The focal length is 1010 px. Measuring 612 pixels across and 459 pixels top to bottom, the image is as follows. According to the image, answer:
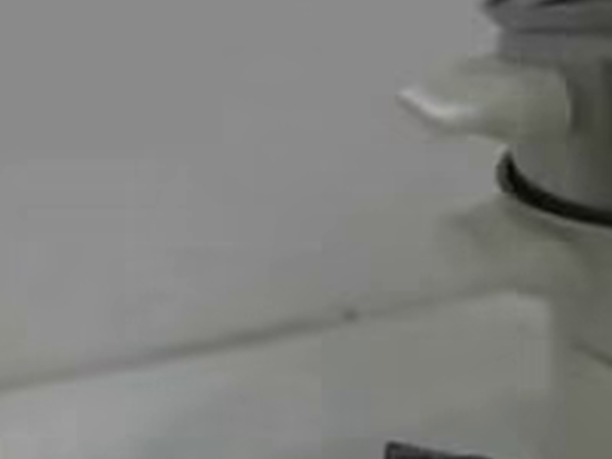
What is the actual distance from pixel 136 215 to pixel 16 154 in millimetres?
93

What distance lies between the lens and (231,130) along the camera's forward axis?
68.4 cm

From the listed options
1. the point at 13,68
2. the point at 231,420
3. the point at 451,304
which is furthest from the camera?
the point at 451,304

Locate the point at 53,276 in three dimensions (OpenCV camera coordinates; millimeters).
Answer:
(-179, 34, 695)

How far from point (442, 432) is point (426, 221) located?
0.20 metres

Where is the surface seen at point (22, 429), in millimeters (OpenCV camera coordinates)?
(-184, 130, 633)

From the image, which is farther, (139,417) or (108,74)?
(108,74)

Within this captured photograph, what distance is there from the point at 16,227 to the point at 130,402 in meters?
0.15

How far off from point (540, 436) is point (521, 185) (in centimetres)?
17.1

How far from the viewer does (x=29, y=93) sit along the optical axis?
66.2cm

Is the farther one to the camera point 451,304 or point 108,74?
point 451,304

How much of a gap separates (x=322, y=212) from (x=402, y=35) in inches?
5.09

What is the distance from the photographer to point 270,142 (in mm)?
689

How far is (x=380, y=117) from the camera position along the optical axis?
69.4 centimetres

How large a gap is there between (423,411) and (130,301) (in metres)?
0.23

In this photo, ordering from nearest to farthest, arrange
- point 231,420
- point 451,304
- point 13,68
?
1. point 231,420
2. point 13,68
3. point 451,304

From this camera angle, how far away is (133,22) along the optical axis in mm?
659

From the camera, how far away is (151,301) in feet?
2.32

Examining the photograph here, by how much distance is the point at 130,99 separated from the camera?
67.1 centimetres

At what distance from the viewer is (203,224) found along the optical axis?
69.8cm

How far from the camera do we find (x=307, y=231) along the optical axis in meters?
0.71

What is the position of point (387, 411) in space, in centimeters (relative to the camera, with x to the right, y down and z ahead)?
(4.3, 10.2, 58.0)
